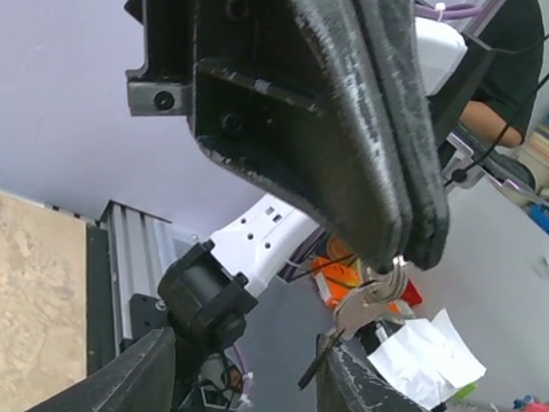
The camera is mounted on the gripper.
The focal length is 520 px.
(1) Is it the case that the surface at x=193, y=113 lies farther from the camera than the surface at x=514, y=306?
Solution: No
(2) How far into the scene is the surface at x=46, y=349, counting from the camera? Answer in millimeters. No need to be exact.
Solution: From the lens, the surface at x=46, y=349 is about 489 mm away.
(3) Estimate how far from the lens the surface at x=311, y=102 is. Answer in millimeters. No need to be exact.
Solution: In camera coordinates, the surface at x=311, y=102 has a depth of 115 mm.
(4) From the camera, how far is the surface at x=388, y=352? Answer in millimeters. No need to be exact.
Solution: The distance between the lens and the surface at x=388, y=352 is 765 mm.
